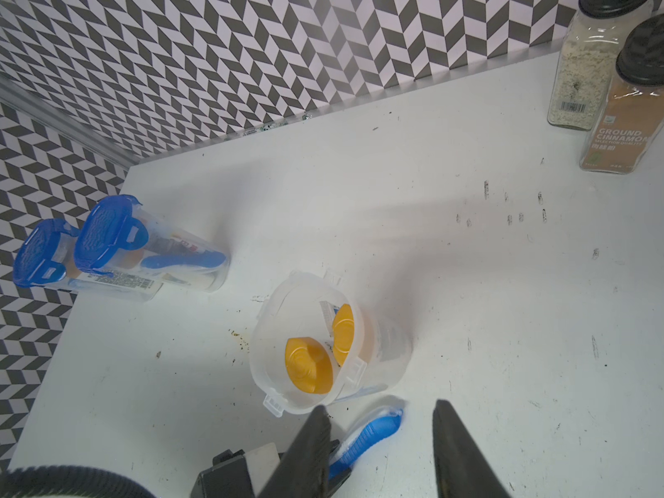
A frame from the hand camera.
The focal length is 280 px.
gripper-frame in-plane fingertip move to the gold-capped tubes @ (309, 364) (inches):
1.4 to the left, then 1.8 down
